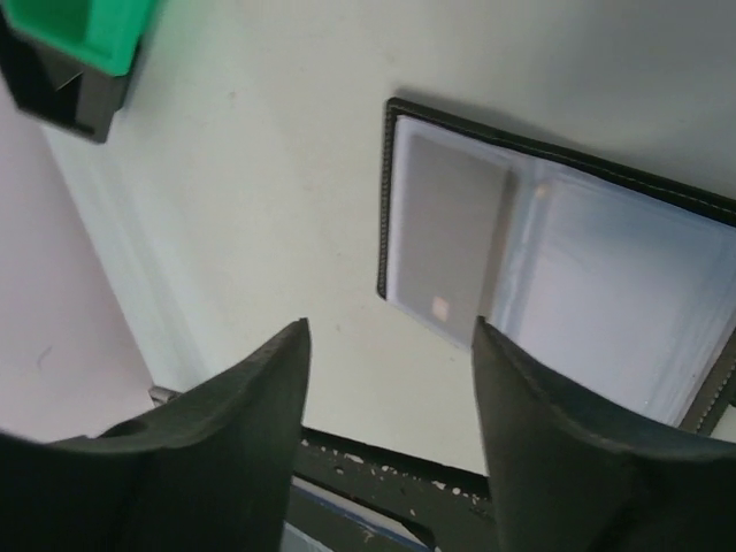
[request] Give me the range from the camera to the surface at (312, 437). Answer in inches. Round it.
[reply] 16
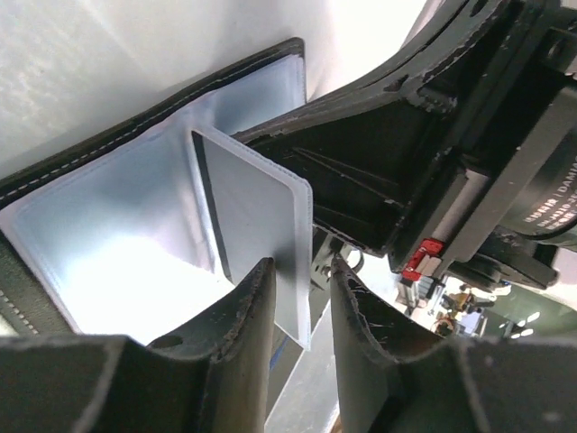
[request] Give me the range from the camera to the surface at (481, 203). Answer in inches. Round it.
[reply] 5
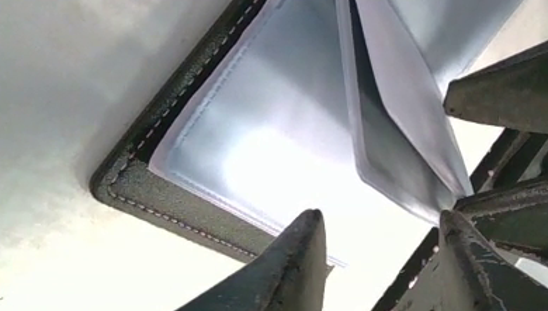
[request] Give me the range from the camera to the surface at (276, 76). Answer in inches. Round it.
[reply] 6
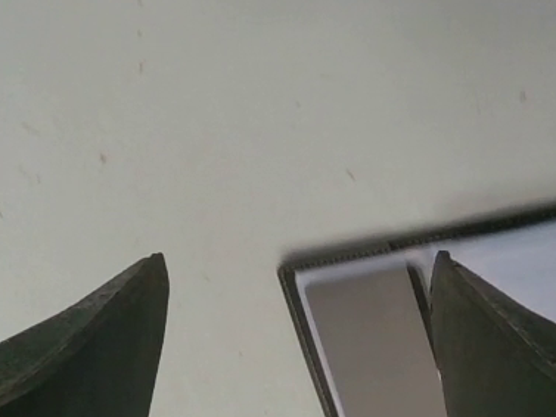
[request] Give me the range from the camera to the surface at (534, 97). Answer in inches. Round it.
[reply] 9
